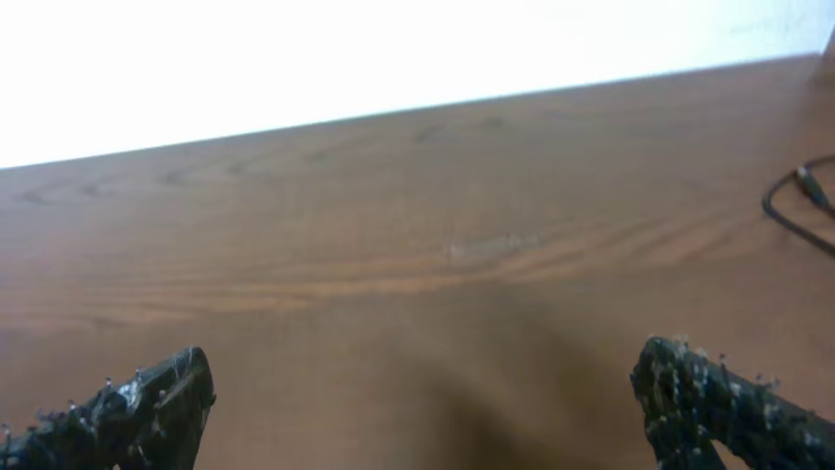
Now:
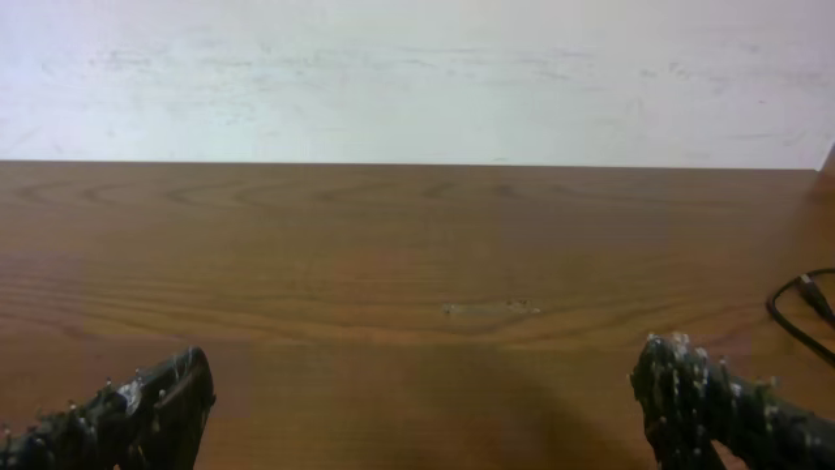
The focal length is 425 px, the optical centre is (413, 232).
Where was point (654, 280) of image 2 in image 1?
[649, 194]
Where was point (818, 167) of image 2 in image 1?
[821, 50]
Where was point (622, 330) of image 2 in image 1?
[620, 248]
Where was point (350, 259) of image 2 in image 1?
[348, 216]
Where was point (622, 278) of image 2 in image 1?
[618, 197]
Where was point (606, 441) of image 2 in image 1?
[607, 354]
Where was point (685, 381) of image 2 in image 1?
on the gripper
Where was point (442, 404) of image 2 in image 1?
[452, 341]
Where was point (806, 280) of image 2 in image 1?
[803, 172]
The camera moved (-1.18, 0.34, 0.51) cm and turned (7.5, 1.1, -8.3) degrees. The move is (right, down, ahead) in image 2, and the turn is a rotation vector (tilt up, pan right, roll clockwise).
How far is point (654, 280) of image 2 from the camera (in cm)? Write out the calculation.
Match in image 1: (649, 194)
Lens distortion: small
Without the rotation = (649, 194) rotated by (-7.5, -1.1, 8.3) degrees = (638, 283)
Shift in x = 638 - 654 = -16 px
Pixels from centre = 638 - 413 = 225 px
Depth = (focal length · move right - pixels from centre · move ahead) / shift = (425 · (-1.18) - 225 · 0.51) / (-16) = (-501.5 - 114.75) / (-16) = -616.25 / (-16) = 38.5 cm
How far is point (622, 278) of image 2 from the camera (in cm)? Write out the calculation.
Match in image 1: (618, 197)
Lens distortion: small
Without the rotation = (618, 197) rotated by (-7.5, -1.1, 8.3) degrees = (607, 282)
Shift in x = 607 - 622 = -15 px
Pixels from centre = 607 - 413 = 194 px
Depth = (focal length · move right - pixels from centre · move ahead) / shift = (425 · (-1.18) - 194 · 0.51) / (-15) = (-501.5 - 98.94) / (-15) = -600.44 / (-15) = 40.0 cm
